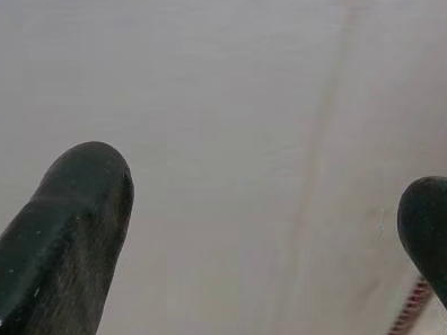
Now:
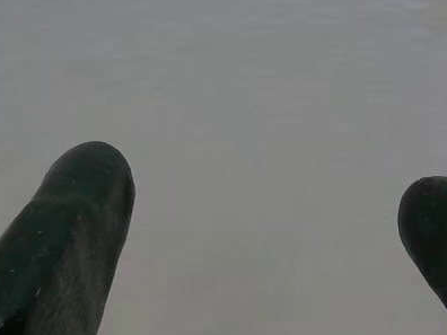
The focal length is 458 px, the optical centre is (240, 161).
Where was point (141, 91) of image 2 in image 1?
out of view
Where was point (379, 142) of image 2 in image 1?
[4, 60]
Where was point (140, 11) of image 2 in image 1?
out of view
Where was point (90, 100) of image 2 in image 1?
out of view
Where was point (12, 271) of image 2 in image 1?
on the gripper
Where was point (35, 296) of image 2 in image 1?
on the gripper
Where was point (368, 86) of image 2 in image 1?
out of view
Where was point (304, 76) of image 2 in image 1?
out of view
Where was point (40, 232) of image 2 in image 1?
on the gripper
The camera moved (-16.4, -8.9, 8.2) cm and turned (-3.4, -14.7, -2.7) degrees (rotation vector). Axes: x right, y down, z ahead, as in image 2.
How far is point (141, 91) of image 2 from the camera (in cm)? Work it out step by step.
In image 1: out of view, so can't triangulate
Estimated depth ≈ 22.3 cm
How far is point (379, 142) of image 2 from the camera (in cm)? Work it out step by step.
In image 1: (4, 60)
Lens distortion: small
Without the rotation = (4, 60) rotated by (3.4, 14.7, 2.7) degrees = (141, 34)
Disparity in x = 141 - 379 = -238 px
Pixels from centre = 141 - 240 = -99 px
Depth = (focal length · move right - pixels from centre · move ahead) / disparity = (458 · (-16.4) - (-99) · 8.2) / (-238) = (-7511.2 - (-811.8)) / (-238) = -6699.4 / (-238) = 28.1 cm
